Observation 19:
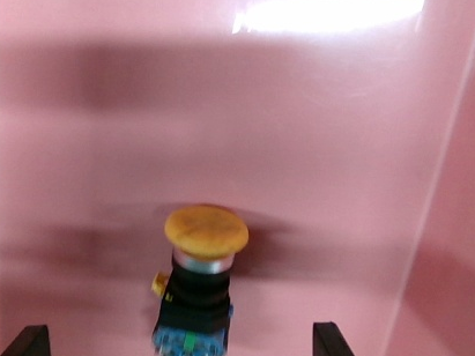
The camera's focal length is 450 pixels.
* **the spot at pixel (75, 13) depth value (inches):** 7.7
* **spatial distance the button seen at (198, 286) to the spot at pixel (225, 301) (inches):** 0.8
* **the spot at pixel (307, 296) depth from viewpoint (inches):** 9.2
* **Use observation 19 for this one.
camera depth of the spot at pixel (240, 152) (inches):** 8.4
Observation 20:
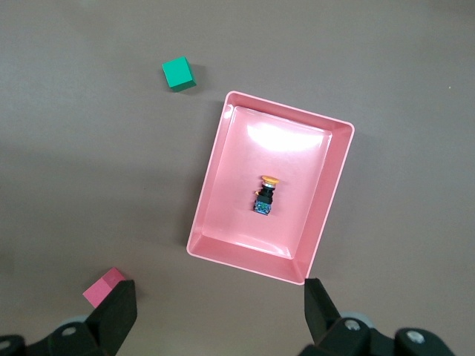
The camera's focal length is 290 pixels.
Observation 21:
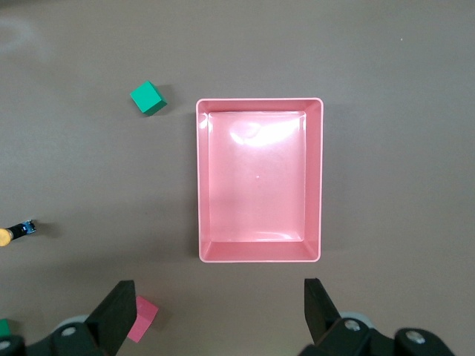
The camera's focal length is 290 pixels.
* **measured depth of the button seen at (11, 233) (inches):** 23.3
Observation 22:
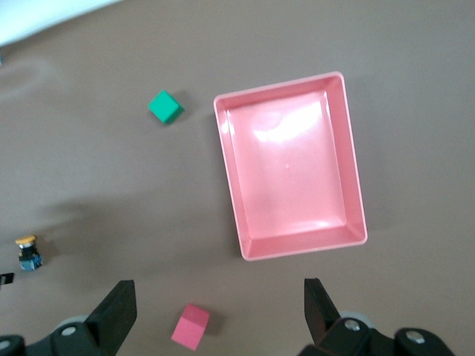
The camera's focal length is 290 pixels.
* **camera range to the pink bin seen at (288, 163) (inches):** 24.8
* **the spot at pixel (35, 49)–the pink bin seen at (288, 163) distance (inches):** 25.1
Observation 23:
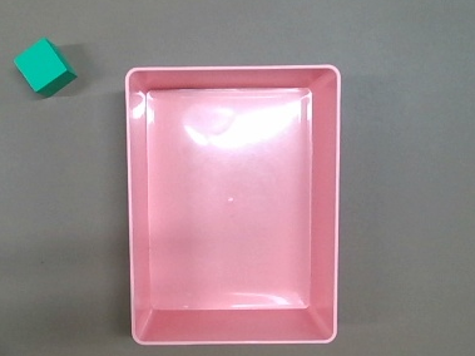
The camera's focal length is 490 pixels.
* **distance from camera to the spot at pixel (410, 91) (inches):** 25.9
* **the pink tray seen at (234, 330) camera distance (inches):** 23.2
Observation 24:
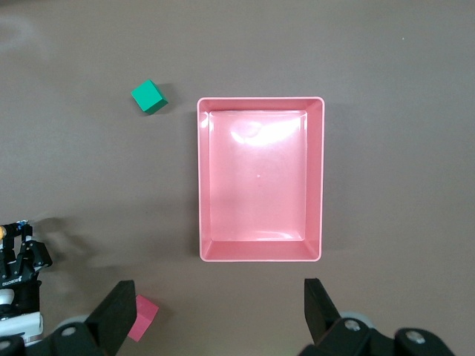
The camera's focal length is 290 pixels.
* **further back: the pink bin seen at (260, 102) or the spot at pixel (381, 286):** spot at pixel (381, 286)
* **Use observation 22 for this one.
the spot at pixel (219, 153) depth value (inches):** 25.3
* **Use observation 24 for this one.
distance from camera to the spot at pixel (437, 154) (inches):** 25.1
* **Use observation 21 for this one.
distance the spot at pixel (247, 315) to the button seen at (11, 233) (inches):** 21.5
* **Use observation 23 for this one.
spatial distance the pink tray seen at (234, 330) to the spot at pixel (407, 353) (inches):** 10.2
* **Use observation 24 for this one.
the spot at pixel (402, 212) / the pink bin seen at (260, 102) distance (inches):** 16.2
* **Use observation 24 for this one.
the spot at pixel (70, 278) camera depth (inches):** 27.0
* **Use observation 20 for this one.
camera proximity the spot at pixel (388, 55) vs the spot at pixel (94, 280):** spot at pixel (388, 55)
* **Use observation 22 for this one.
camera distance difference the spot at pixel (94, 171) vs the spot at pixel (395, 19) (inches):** 3.8
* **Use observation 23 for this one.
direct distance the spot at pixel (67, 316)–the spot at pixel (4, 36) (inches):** 15.1
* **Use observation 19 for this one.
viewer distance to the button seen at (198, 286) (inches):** 8.0
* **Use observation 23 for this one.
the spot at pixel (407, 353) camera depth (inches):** 26.6
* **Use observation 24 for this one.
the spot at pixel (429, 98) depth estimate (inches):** 24.6
